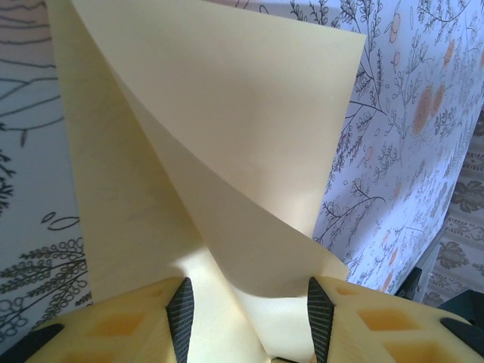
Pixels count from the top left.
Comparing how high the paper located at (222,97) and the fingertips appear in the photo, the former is higher.
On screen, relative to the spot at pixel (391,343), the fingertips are higher.
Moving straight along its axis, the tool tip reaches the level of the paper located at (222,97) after 14 mm.
